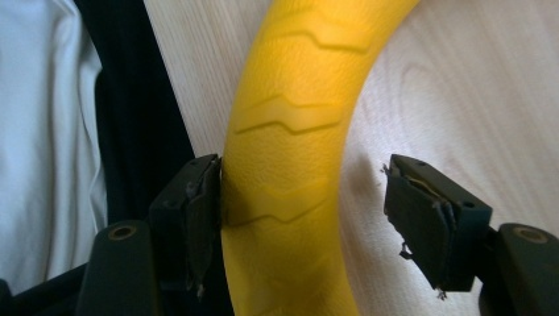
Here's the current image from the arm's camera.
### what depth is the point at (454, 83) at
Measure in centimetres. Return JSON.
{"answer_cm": 12.0}

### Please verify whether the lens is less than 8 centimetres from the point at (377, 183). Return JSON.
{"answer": false}

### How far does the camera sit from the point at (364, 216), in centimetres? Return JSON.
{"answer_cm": 12.4}

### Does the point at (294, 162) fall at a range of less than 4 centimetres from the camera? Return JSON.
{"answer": false}

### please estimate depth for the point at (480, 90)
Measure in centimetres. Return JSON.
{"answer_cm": 11.8}

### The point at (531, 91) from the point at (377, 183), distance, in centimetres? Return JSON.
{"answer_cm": 7.2}

